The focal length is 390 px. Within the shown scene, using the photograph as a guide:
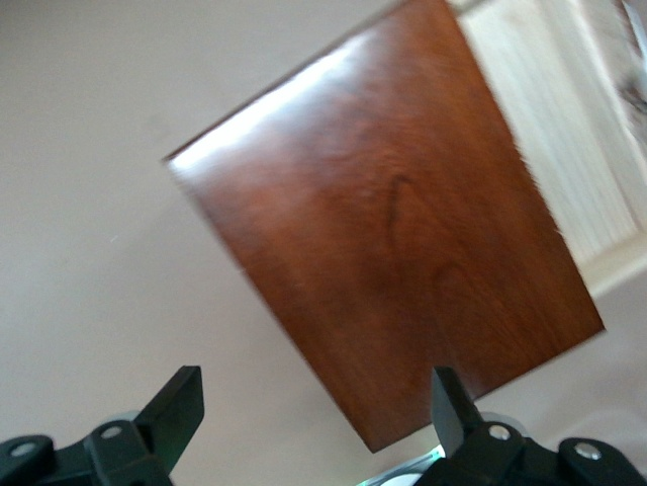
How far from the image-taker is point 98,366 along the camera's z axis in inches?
23.46

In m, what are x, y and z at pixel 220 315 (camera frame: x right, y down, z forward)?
(-0.156, 0.100, 0.578)

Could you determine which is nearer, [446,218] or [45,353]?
[446,218]

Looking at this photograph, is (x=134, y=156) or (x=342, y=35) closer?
(x=342, y=35)

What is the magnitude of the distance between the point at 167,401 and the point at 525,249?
317 millimetres

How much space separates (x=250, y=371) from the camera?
60.0cm

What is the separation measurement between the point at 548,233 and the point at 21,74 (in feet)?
2.089

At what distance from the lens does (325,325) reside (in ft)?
1.171

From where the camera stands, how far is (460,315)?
0.357 meters

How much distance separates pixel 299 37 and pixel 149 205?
29.8 cm

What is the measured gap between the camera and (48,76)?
49.6cm

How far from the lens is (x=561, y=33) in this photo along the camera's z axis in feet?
1.217

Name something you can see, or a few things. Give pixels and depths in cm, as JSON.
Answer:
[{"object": "box", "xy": [404, 253], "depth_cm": 34.2}, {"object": "tray", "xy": [566, 142], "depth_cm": 40.4}]

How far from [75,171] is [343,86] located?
16.36 inches

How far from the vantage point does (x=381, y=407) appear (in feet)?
1.246

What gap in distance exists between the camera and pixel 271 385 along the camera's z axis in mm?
606

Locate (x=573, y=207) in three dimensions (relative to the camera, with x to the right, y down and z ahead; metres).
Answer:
(0.268, -0.044, 0.422)
